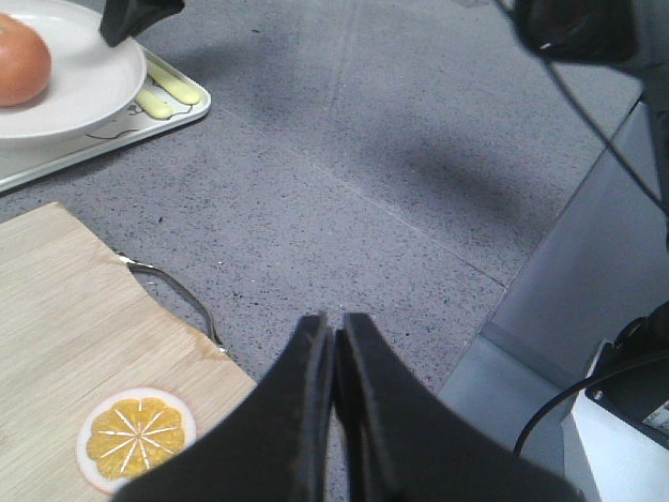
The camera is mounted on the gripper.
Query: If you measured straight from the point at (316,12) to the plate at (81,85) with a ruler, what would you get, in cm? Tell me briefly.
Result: The distance of the point at (316,12) from the plate at (81,85) is about 39.6 cm.
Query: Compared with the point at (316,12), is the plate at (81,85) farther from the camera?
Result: no
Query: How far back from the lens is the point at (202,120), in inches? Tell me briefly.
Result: The point at (202,120) lies at roughly 20.4 in from the camera.
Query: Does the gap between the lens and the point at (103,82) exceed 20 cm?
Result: yes
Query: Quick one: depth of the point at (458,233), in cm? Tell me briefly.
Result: Seen from the camera, the point at (458,233) lies at a depth of 47.2 cm.
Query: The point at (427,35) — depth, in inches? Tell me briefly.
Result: The point at (427,35) appears at a camera distance of 30.9 in.
